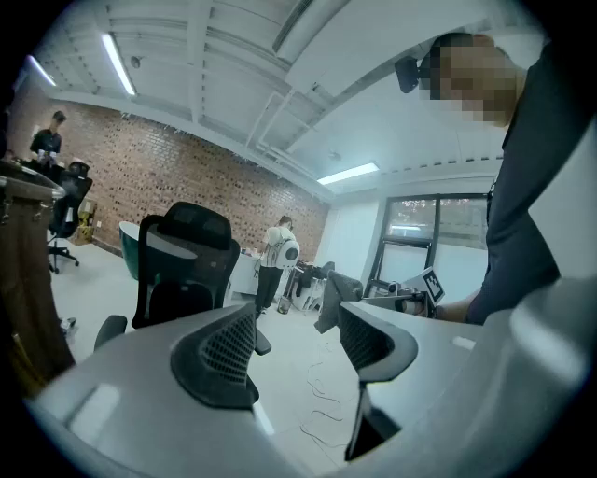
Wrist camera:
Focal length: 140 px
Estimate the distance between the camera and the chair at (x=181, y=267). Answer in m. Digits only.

0.55

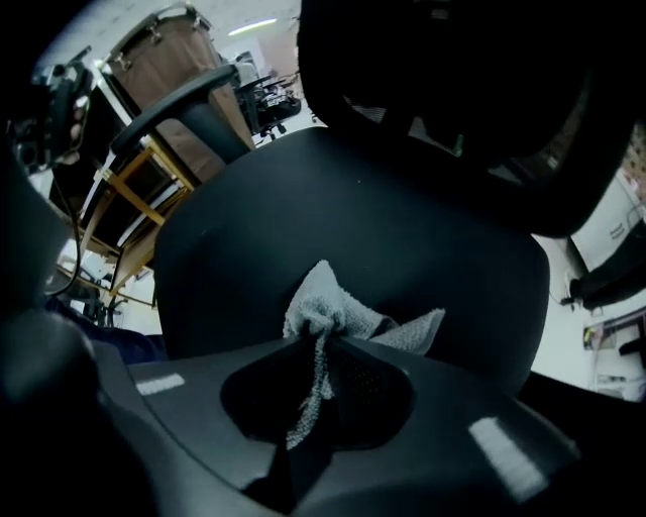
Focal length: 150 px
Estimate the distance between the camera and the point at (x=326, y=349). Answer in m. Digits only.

0.10

